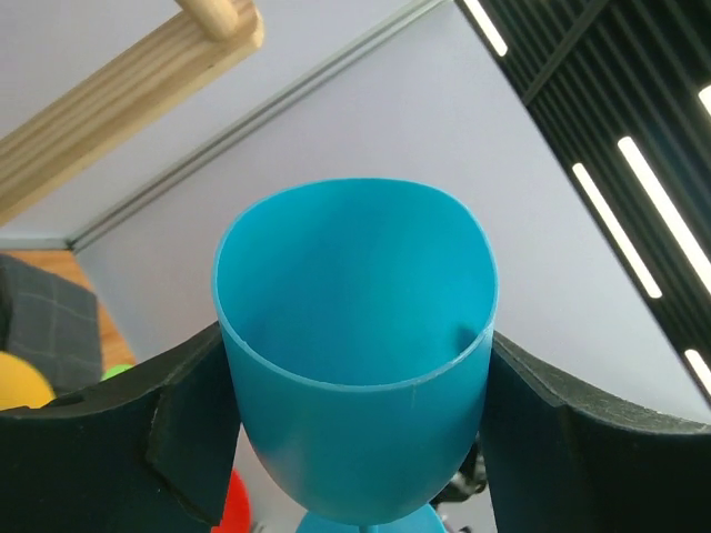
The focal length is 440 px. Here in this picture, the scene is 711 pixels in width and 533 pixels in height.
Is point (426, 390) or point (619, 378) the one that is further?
point (619, 378)

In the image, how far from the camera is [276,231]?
0.138 metres

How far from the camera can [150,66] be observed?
0.308 meters

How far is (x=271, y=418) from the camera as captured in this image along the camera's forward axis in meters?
0.099

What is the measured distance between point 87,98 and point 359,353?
0.966ft

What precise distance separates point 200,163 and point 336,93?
31.7 centimetres

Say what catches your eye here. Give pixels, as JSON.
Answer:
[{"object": "blue wine glass", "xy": [356, 444]}]

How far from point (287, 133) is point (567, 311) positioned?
0.677m

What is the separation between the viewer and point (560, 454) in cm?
7.7

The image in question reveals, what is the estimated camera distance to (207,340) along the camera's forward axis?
0.373ft

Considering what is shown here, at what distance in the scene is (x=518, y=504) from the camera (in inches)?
3.83

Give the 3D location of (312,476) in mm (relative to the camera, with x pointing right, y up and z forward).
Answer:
(-12, -51, 106)

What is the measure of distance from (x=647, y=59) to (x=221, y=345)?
8.427ft

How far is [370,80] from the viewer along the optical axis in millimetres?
881

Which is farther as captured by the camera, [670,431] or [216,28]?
[216,28]

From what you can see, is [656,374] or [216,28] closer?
[216,28]

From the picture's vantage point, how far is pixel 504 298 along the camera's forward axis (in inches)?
34.53

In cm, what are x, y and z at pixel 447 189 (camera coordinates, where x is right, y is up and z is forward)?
(17.1, 16.4, 87.8)
